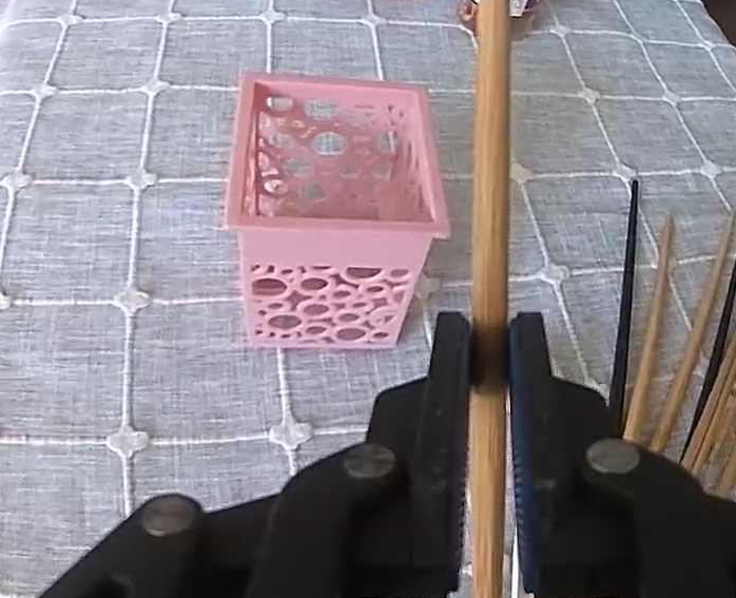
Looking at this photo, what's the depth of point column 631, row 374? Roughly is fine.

31 centimeters

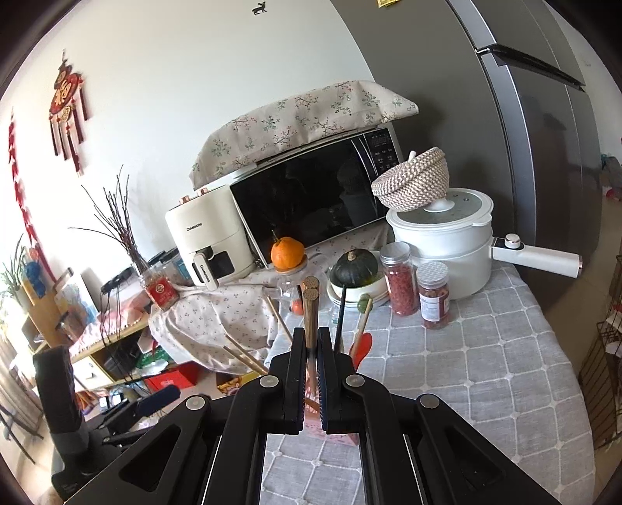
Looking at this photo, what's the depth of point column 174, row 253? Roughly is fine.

75 centimeters

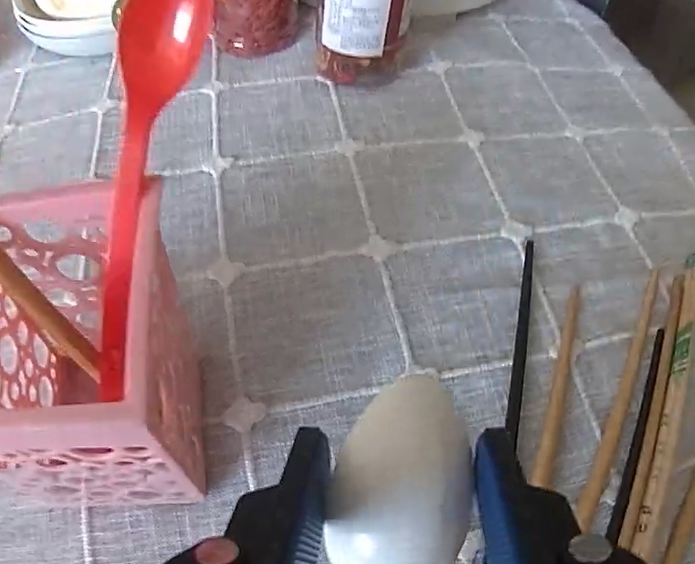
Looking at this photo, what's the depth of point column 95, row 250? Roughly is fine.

17 centimeters

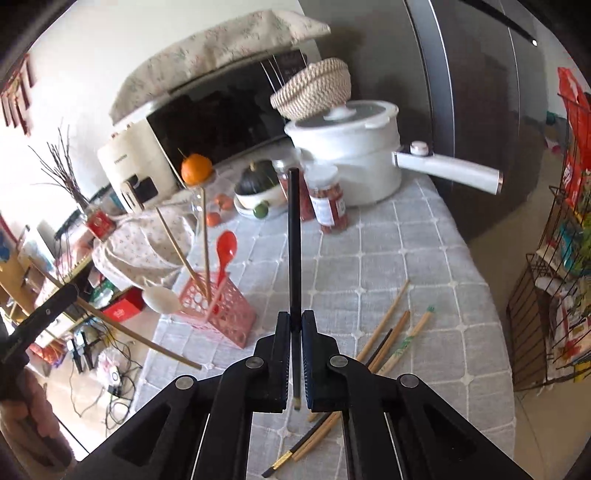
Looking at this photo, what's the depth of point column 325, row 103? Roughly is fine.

34 centimeters

